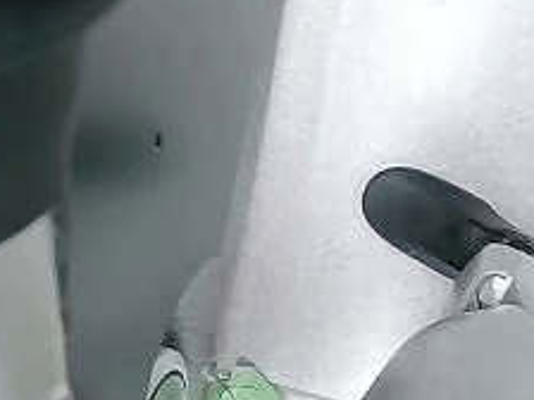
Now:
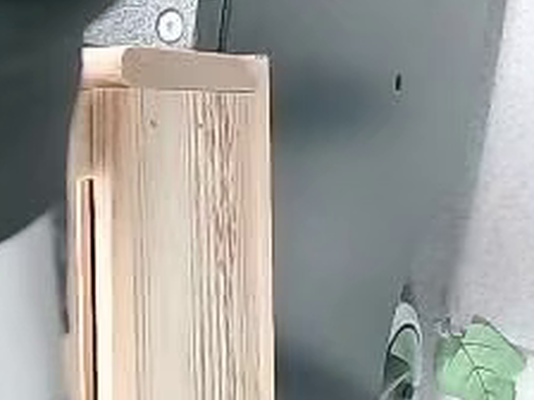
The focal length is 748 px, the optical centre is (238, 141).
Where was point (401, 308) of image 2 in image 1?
[165, 355]
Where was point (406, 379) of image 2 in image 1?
out of view
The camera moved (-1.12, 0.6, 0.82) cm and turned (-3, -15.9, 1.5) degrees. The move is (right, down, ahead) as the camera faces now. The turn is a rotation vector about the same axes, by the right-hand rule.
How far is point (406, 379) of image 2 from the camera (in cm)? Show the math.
Same point in image 1: out of view, so can't triangulate
Depth by eye ≈ 52.7 cm
